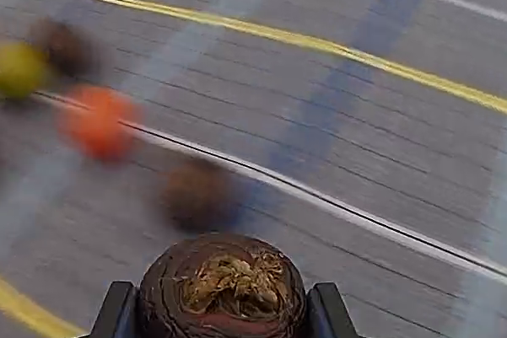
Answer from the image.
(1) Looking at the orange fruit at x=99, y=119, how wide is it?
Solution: Approximately 3.5 cm.
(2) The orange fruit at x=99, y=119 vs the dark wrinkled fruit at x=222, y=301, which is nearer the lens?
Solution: The dark wrinkled fruit.
